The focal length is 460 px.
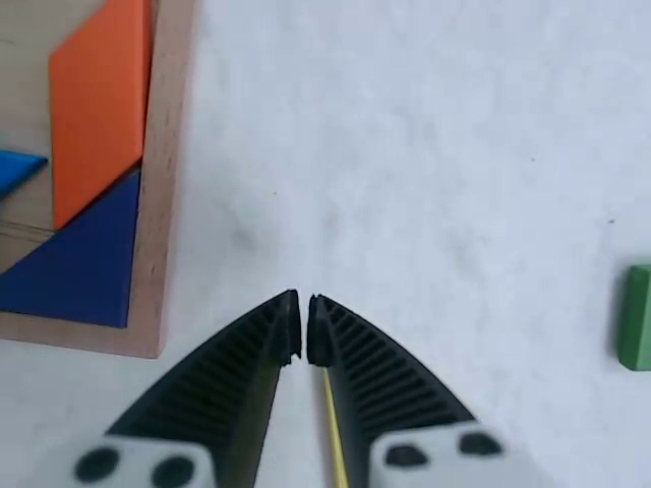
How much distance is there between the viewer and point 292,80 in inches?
5.44

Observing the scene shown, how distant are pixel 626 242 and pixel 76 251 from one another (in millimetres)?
172

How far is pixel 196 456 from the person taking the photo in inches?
2.86

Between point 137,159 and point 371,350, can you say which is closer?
point 371,350

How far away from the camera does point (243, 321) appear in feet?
0.37

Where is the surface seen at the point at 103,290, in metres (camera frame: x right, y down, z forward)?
(-0.071, 0.014, 0.140)

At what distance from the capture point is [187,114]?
0.458ft

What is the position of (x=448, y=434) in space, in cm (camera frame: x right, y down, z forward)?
(1.8, 3.2, 7.7)

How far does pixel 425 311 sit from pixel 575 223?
0.06 meters

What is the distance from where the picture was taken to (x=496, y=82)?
0.14m

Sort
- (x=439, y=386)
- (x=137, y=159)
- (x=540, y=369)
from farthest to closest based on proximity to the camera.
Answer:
(x=540, y=369) > (x=137, y=159) > (x=439, y=386)

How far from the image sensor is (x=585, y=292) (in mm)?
153

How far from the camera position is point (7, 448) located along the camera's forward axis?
0.527 ft

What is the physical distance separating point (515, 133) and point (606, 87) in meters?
0.03

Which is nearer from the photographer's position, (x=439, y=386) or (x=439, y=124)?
(x=439, y=386)

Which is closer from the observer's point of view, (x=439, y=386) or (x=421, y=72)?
(x=439, y=386)

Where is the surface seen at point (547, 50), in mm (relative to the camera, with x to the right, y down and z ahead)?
(63, -58, 138)

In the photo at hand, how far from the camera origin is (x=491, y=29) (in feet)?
0.45

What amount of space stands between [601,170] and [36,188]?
6.97 inches

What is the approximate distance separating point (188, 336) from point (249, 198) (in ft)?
0.17

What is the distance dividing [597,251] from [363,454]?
0.368 ft

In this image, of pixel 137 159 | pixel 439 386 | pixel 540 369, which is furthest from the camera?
pixel 540 369

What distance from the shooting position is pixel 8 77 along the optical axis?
13.6 centimetres
